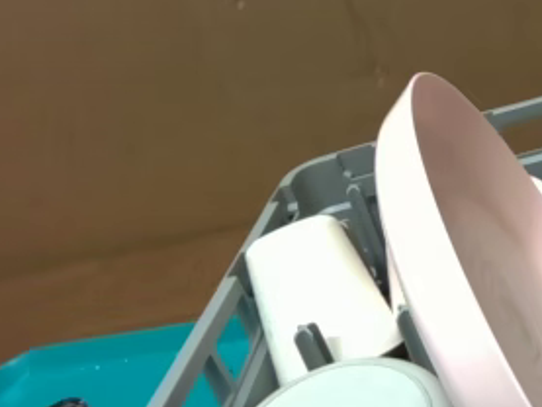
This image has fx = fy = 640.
Let me know the depth of the plate at 523,323.
Answer:
24.3cm.
Which one is more in the foreground, the cup at 317,284 or pixel 425,306?
Answer:
Pixel 425,306.
how far between the plate at 523,323 and the cup at 317,284
Answer:
12.4cm.
distance camera pixel 345,380
Answer:
25.1cm.
